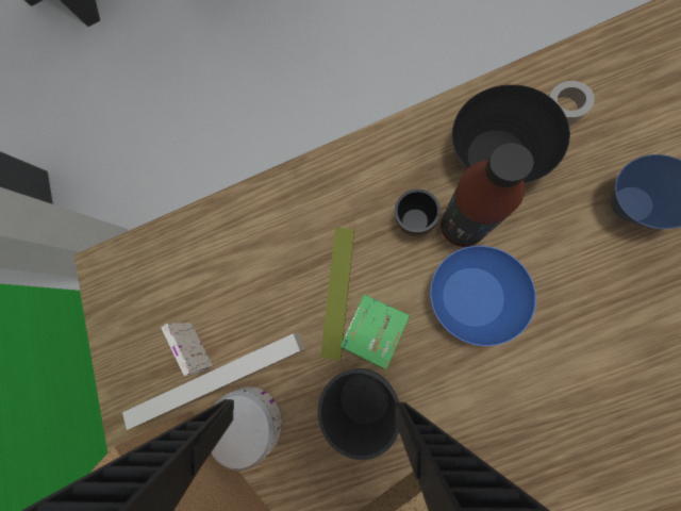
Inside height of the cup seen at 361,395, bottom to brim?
6.0 centimetres
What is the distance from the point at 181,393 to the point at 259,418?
11.0 centimetres
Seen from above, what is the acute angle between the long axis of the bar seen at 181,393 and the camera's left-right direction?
24 degrees
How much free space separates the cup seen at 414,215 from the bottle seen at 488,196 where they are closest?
0.6 centimetres
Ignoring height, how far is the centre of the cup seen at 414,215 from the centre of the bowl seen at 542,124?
13.4 centimetres
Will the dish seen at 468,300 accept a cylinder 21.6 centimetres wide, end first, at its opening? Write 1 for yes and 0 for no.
0
